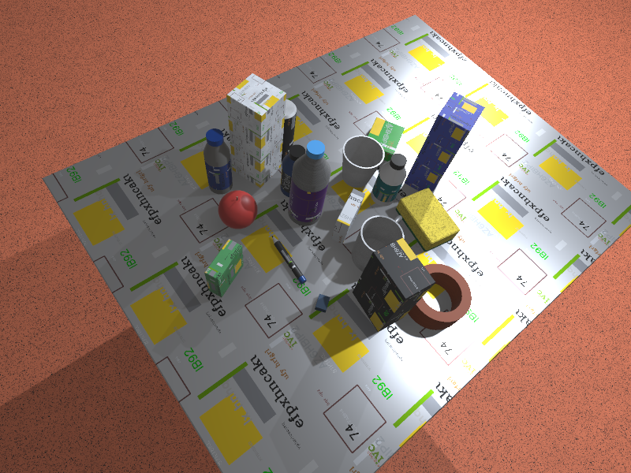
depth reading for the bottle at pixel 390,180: 32.9 inches
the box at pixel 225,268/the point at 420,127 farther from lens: the point at 420,127
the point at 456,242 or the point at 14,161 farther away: the point at 14,161
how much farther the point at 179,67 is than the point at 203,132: 41.1 inches
